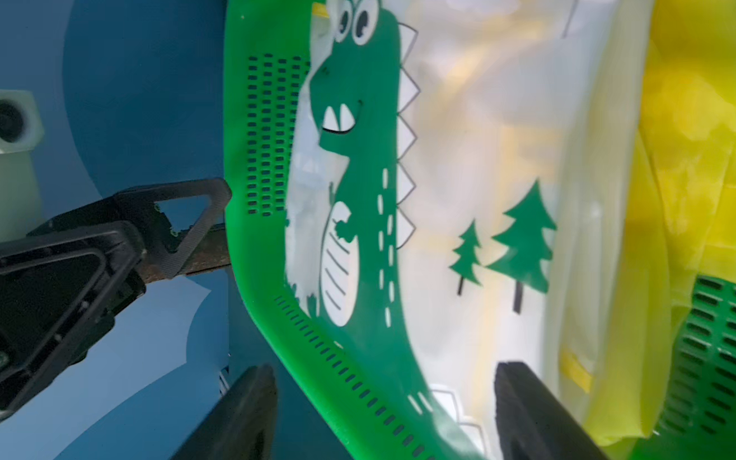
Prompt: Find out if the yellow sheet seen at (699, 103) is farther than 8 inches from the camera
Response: No.

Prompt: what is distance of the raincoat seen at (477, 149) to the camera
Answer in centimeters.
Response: 14.4 centimeters.

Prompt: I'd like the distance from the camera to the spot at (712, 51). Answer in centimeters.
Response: 11.9 centimeters.

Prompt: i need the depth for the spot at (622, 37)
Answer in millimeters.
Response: 112 millimeters.

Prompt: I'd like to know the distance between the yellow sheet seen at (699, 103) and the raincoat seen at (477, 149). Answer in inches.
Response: 3.1 inches.

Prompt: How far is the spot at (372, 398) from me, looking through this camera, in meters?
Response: 0.226 meters.

